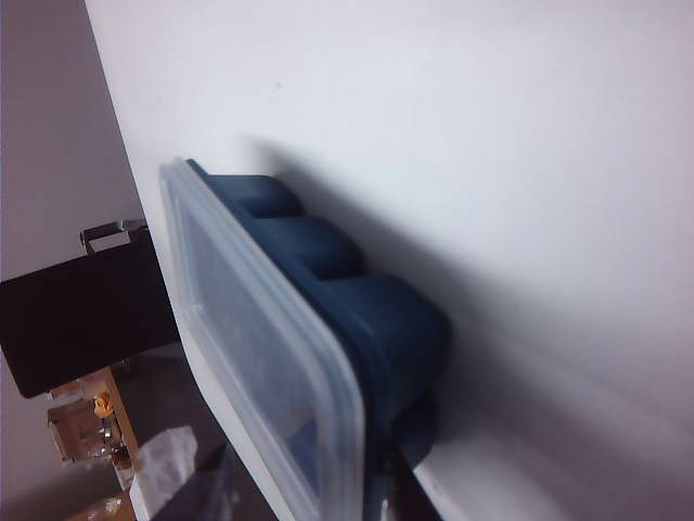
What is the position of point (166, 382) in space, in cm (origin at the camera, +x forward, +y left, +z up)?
(233.9, 88.2, -58.3)

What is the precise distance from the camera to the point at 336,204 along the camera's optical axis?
150 mm

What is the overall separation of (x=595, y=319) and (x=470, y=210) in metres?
0.033

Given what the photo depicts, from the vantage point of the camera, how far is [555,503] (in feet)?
0.354

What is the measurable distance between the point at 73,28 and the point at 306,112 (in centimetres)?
277.2

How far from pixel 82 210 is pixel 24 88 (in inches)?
25.45

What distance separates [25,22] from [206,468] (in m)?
2.806

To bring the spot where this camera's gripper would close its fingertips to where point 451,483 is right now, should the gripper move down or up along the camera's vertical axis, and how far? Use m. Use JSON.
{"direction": "down", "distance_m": 0.027}

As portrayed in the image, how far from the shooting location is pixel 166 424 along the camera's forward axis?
2.101 meters

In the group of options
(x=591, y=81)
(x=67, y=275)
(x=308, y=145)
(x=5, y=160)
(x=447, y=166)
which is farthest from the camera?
(x=5, y=160)

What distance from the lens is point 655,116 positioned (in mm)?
69

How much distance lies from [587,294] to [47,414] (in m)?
2.968

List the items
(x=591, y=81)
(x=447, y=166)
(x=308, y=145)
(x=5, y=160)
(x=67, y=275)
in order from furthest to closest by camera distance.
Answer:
(x=5, y=160)
(x=67, y=275)
(x=308, y=145)
(x=447, y=166)
(x=591, y=81)

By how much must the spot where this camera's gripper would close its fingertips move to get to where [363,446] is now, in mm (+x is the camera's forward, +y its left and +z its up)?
(5, -11, -1)

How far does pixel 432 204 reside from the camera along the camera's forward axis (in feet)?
0.376

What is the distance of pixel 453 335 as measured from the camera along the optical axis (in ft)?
0.393

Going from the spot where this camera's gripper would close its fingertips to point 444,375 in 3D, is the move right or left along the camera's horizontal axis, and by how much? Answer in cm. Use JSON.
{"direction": "right", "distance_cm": 3.3}

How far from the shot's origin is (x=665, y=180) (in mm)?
71

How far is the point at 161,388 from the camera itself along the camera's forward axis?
2301 millimetres

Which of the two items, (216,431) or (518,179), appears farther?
(216,431)

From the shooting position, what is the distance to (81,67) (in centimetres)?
243.8

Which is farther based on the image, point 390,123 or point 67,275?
point 67,275

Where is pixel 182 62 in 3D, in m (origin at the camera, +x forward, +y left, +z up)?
(0.232, 0.080, 0.092)

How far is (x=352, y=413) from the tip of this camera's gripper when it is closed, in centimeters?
1.1

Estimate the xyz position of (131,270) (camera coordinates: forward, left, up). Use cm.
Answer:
(183.1, 81.9, -4.4)

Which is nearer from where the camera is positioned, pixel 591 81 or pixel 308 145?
pixel 591 81
